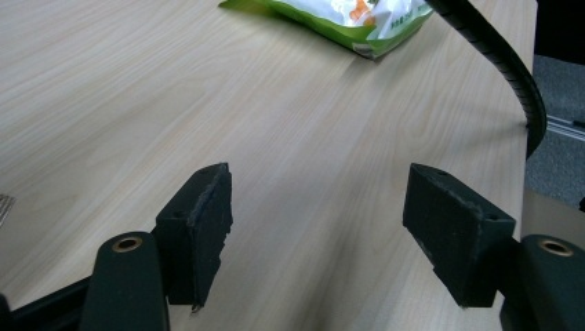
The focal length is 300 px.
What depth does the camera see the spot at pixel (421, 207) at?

9.4 cm

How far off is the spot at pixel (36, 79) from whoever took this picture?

24.9 cm

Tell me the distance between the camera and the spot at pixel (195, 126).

21.6 cm

